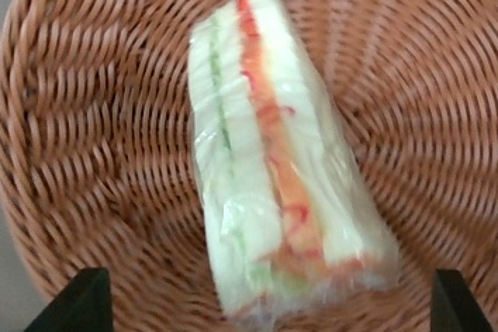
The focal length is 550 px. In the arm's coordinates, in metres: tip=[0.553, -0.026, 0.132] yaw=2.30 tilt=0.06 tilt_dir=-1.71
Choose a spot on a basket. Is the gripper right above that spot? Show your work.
Basket: at (463, 7)
Going straight down, the gripper lands at: (276, 273)
Gap right in the image: about 0.082 m
Gap up in the image: about 0.085 m
Image right, in the arm's axes = (cos(yaw), sin(yaw)) = (cos(2.30), sin(2.30)) = (-0.666, 0.746)
Image up, in the arm's axes = (-sin(yaw), cos(yaw)) = (-0.746, -0.666)
Move = gap right * image right + gap up * image up = 0.082 * (-0.666, 0.746) + 0.085 * (-0.746, -0.666) = (-0.118, 0.005) m
Target = tip + move = (0.553, -0.026) + (-0.118, 0.005) = (0.435, -0.021) m
Length of the move = sqrt((-0.118)^2 + 0.005^2) = 0.118 m
Lined up (within 0.02 m)? 0.118 >= 0.02, so no
